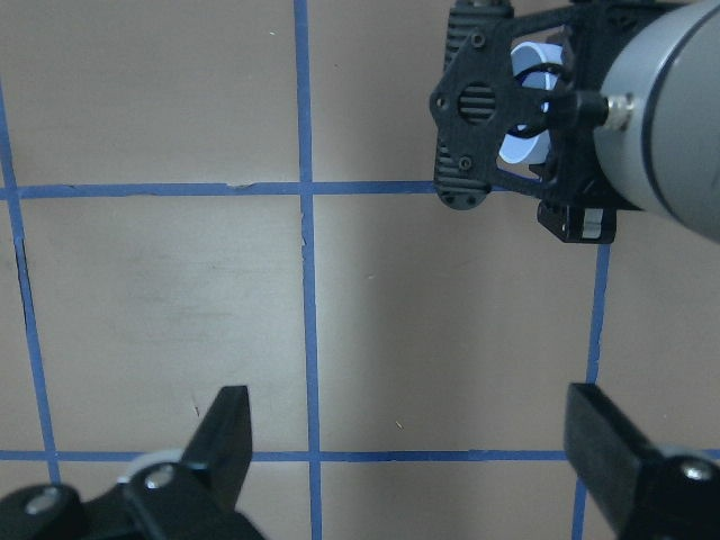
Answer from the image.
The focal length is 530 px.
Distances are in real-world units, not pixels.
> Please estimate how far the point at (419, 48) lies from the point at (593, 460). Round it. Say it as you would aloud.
Thirty-four centimetres
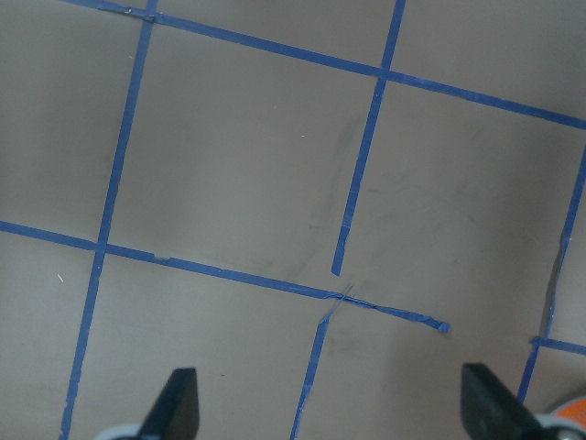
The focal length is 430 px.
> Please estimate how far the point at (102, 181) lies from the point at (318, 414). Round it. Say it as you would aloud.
Thirty-four centimetres
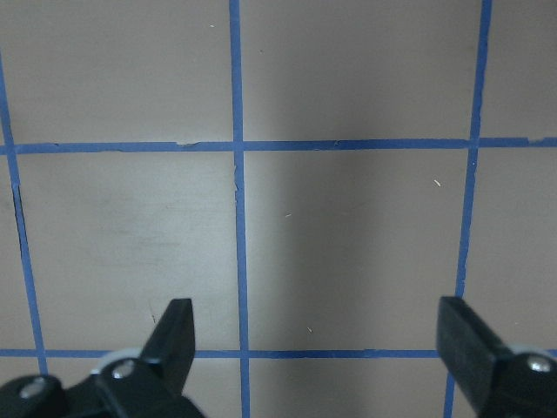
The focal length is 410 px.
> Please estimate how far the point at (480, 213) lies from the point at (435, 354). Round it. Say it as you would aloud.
Seventeen centimetres
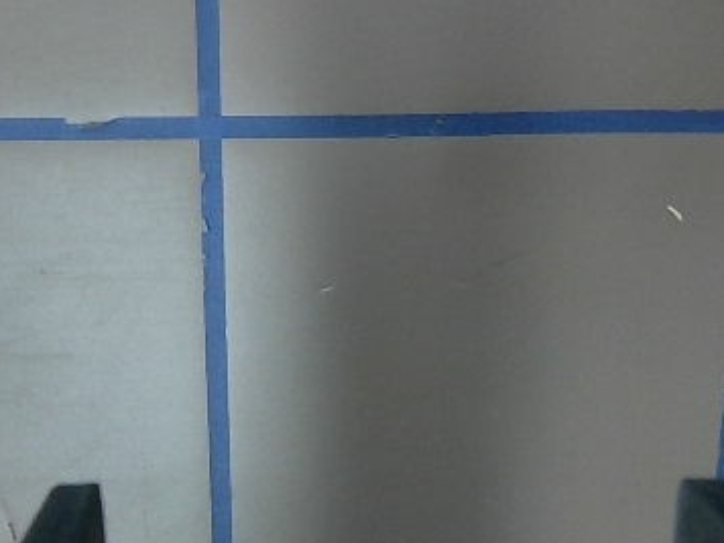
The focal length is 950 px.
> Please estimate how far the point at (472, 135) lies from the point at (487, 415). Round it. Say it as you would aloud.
Thirteen centimetres
